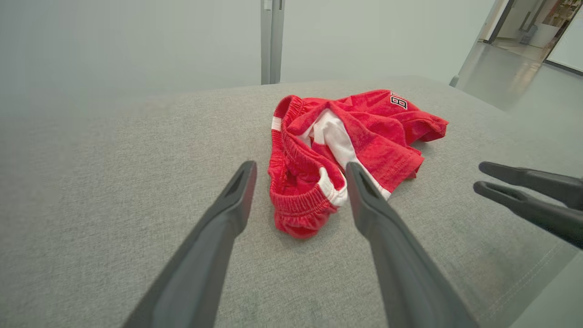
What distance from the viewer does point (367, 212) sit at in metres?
0.079

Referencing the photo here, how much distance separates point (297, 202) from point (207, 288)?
11.2 cm

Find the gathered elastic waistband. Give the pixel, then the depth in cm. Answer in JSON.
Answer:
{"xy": [299, 207], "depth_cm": 16.9}

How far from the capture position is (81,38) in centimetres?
51.3

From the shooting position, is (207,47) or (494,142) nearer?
(494,142)

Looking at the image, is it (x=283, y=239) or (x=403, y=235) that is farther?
(x=283, y=239)

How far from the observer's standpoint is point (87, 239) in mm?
181

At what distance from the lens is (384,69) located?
942mm

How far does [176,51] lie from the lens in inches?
24.12

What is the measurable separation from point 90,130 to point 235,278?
28.7 cm

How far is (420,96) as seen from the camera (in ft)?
1.610

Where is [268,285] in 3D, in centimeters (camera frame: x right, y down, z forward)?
(-1.8, 10.2, 17.6)

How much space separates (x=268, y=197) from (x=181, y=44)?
23.14 inches

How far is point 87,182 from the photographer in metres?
0.223

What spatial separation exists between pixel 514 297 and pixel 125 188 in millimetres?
393

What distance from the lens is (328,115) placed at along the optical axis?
0.727 ft

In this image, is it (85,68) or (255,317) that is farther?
(85,68)

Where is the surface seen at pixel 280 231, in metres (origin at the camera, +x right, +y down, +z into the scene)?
(-0.010, 0.069, 0.207)
